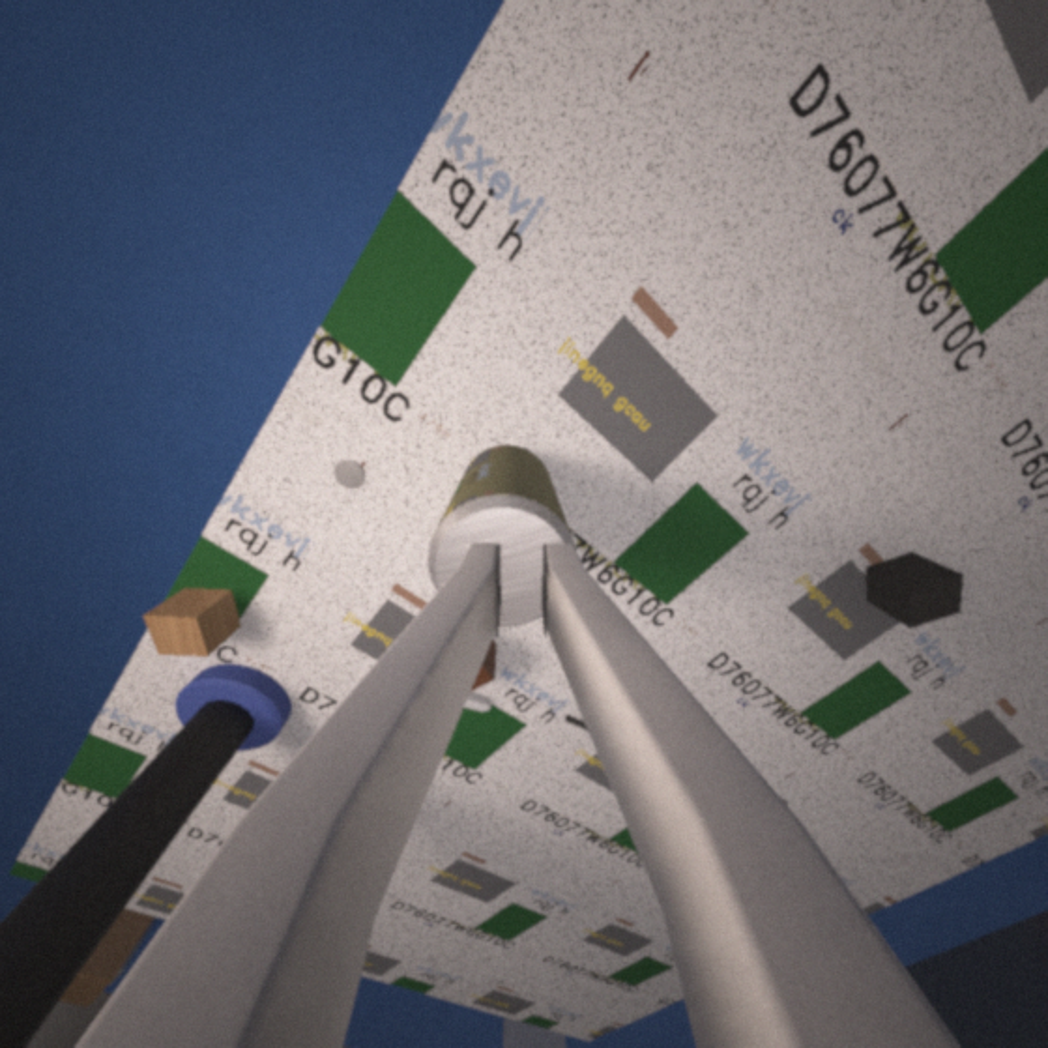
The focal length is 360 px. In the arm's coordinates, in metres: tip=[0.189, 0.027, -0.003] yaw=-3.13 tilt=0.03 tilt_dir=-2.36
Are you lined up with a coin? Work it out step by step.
Coin: at (349, 474)
Going straight down, the gripper lands at: (520, 541)
Offset right in the picture ≈ -0.121 m
Offset up in the picture ≈ -0.003 m
Picture right, in the arm's axes = (cos(yaw), sin(yaw)) = (cos(-3.13), sin(-3.13)) = (-1.000, -0.012)
Picture up, in the arm's axes = (-sin(yaw), cos(yaw)) = (0.012, -1.000)
Move = offset right × picture right + offset up × picture up = -0.121 × (-1.000, -0.012) + (-0.003) × (0.012, -1.000) = (0.121, 0.004) m
Goal = tip + move = (0.189, 0.027) + (0.121, 0.004) = (0.310, 0.031) m
Length of the move = √(0.121² + 0.004²) = 0.121 m
Lined up (within 0.02 m)? 0.121 ≥ 0.02, so no
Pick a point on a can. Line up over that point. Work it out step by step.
Can: at (504, 523)
Going straight down, the gripper lands at: (520, 541)
Offset right in the picture ≈ -0.007 m
Offset up in the picture ≈ 0.009 m
Picture right, in the arm's axes = (cos(yaw), sin(yaw)) = (cos(-3.13), sin(-3.13)) = (-1.000, -0.012)
Picture up, in the arm's axes = (-sin(yaw), cos(yaw)) = (0.012, -1.000)
Move = offset right × picture right + offset up × picture up = -0.007 × (-1.000, -0.012) + 0.009 × (0.012, -1.000) = (0.007, -0.009) m
Goal = tip + move = (0.189, 0.027) + (0.007, -0.009) = (0.196, 0.018) m
Length of the move = √(0.007² + (-0.009)²) = 0.011 m
Lined up before moving (within 0.02 m)? 0.011 < 0.02, so yes
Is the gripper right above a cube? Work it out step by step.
Cube: at (193, 622)
Going straight down, the gripper lands at: (520, 541)
Offset right in the picture ≈ -0.236 m
Offset up in the picture ≈ -0.105 m
Picture right, in the arm's axes = (cos(yaw), sin(yaw)) = (cos(-3.13), sin(-3.13)) = (-1.000, -0.012)
Picture up, in the arm's axes = (-sin(yaw), cos(yaw)) = (0.012, -1.000)
Move = offset right × picture right + offset up × picture up = -0.236 × (-1.000, -0.012) + (-0.105) × (0.012, -1.000) = (0.235, 0.108) m
Goal = tip + move = (0.189, 0.027) + (0.235, 0.108) = (0.424, 0.135) m
Length of the move = √(0.235² + 0.108²) = 0.259 m
Lined up (within 0.02 m)? 0.259 ≥ 0.02, so no
